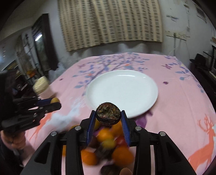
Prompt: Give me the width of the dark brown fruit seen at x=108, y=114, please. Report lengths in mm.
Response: 36 mm.

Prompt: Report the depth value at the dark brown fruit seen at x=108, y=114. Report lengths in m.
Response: 0.109 m.

